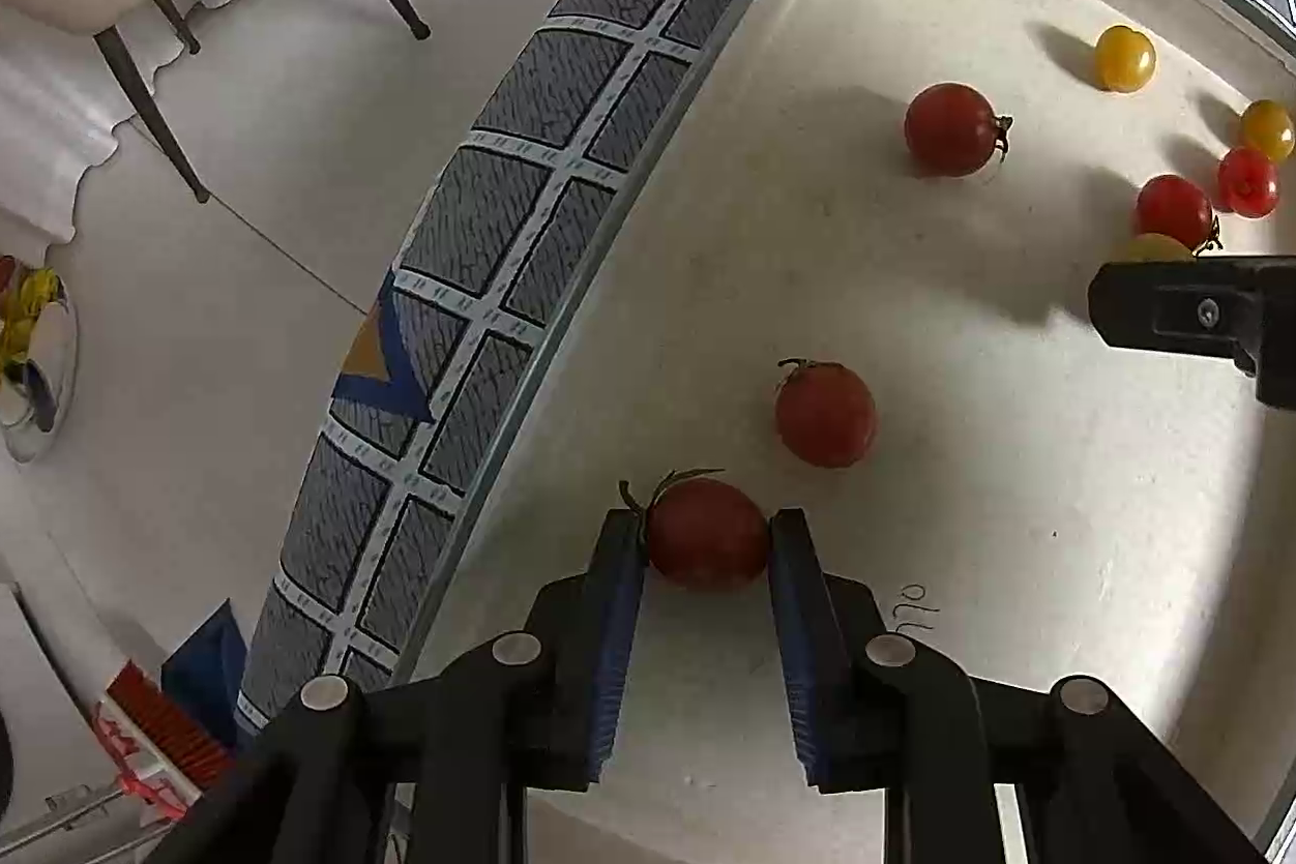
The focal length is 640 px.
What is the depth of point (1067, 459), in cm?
12.8
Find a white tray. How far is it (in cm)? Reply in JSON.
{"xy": [1059, 505], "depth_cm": 12.6}
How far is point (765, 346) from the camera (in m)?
0.136
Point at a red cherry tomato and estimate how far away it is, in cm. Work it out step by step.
Position in the image: (823, 407)
Opposite edges: (820, 465), (832, 362)
Span in the image = sqrt((832 - 820)^2 + (465 - 362)^2) = 104 px
Real span ≈ 2.0 cm
Distance from the camera = focal length * real span / span in the image = 640 * 2.0 / 104 = 12.3 cm
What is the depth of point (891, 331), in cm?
13.6
